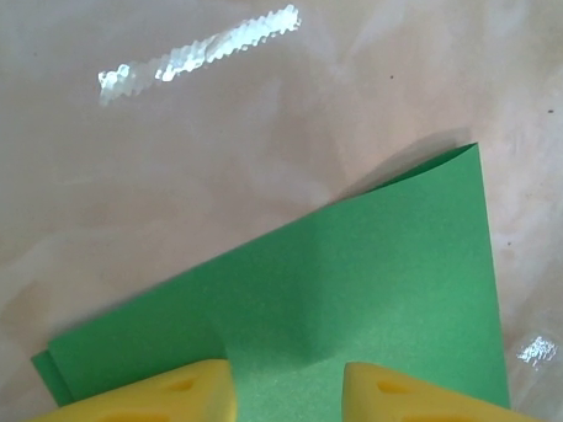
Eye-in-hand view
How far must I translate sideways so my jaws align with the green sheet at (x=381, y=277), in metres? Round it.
right 0.02
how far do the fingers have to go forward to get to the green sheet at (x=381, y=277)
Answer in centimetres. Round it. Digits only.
2
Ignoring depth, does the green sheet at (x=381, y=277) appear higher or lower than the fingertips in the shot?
higher
